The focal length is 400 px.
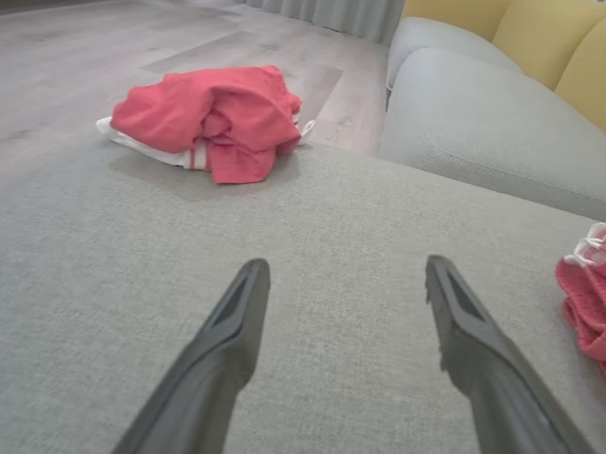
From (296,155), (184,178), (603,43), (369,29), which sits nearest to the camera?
(184,178)

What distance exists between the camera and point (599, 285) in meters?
0.234

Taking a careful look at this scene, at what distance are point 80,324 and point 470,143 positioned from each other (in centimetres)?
63.6

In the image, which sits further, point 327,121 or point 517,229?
point 327,121

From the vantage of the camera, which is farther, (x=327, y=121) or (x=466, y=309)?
(x=327, y=121)

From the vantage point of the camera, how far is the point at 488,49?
73.80 inches

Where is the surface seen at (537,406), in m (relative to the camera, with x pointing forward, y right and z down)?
(0.059, 0.038, 0.029)

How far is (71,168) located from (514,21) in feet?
8.316

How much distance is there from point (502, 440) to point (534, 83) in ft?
5.170

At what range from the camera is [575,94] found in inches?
50.48

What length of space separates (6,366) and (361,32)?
3.788 m

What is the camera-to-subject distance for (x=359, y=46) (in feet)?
10.136

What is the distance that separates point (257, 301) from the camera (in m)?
0.093

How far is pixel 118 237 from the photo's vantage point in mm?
276

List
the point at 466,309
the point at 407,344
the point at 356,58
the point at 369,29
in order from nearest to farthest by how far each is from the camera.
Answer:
1. the point at 466,309
2. the point at 407,344
3. the point at 356,58
4. the point at 369,29

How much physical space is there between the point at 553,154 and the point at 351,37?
3.086m

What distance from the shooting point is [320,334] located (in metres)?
0.230

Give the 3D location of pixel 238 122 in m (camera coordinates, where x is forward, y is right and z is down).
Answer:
(0.330, -0.051, -0.085)

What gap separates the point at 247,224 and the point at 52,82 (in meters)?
1.421

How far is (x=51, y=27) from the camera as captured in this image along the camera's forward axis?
185.9 centimetres

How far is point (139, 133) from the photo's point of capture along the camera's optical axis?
1.110 ft

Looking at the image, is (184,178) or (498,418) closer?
(498,418)

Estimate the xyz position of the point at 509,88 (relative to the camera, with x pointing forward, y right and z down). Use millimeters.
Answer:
(1050, 572, -387)
